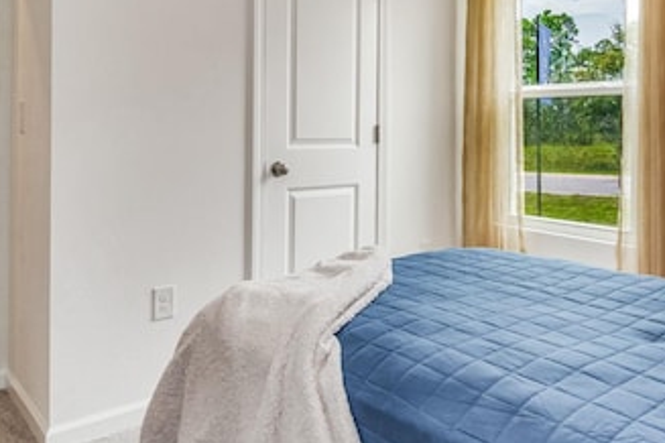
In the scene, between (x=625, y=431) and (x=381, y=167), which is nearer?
(x=625, y=431)

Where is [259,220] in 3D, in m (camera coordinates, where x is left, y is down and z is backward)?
(0.32, -0.02, -3.09)

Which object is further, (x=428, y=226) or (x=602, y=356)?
(x=428, y=226)

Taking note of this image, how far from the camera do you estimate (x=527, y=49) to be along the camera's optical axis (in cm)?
351

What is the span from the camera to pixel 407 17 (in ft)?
11.6

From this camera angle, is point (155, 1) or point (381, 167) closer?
point (155, 1)

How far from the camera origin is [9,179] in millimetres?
3196

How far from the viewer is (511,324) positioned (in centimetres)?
139

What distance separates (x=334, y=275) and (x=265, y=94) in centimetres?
155

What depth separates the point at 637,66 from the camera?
2.77 metres

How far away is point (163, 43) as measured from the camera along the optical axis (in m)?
2.78

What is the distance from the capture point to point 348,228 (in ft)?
11.3

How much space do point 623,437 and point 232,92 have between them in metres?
2.42

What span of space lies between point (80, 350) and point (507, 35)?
2534mm

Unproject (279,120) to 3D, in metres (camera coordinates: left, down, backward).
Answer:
(0.24, -0.48, -3.12)

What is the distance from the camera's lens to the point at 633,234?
2.90 m

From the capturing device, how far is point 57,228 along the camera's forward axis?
103 inches

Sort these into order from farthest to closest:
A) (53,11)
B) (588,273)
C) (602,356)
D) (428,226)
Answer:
(428,226)
(53,11)
(588,273)
(602,356)

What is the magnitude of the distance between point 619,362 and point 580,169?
7.70 ft

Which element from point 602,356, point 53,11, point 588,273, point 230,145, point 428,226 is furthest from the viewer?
point 428,226

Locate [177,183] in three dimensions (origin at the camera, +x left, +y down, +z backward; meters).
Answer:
(0.63, -0.17, -2.87)

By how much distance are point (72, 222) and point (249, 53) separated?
1015mm

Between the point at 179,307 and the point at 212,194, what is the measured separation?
0.49 meters
